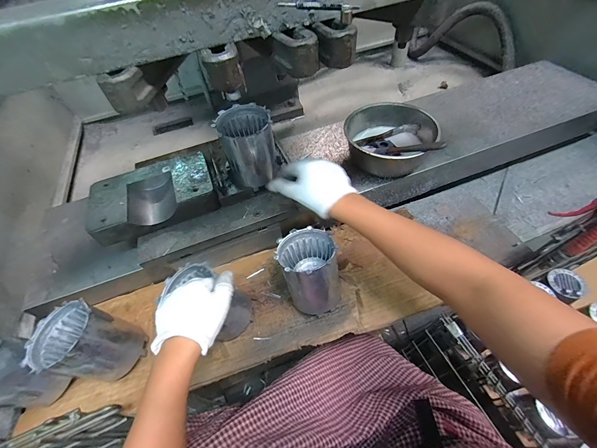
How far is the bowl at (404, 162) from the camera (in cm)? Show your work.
Endpoints: (344, 135), (441, 135)
Real span: about 20.9 cm
Span in pixels = 441 - 344 = 97 px
Focal length: about 280 px
Distance = focal length * real span / span in pixels = 280 * 20.9 / 97 = 60.3 cm
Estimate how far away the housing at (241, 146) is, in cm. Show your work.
Endpoints: (233, 105), (264, 186)
Real span: about 15.6 cm
Span in pixels = sqrt((264 - 233)^2 + (186 - 105)^2) = 87 px
Distance = focal length * real span / span in pixels = 280 * 15.6 / 87 = 50.2 cm
